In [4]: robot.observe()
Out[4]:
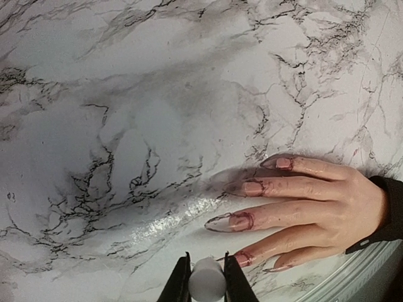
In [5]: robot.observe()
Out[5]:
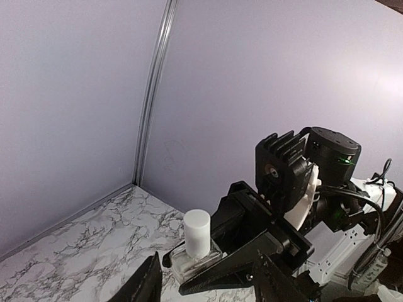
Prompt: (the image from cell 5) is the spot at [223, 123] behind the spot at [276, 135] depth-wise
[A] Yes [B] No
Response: [A]

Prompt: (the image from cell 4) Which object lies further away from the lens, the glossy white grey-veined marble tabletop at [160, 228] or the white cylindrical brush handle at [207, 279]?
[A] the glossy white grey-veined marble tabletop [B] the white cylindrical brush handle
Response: [A]

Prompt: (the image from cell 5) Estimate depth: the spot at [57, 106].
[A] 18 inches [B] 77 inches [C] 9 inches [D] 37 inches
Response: [A]

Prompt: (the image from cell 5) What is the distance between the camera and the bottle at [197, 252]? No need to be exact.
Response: 5 inches

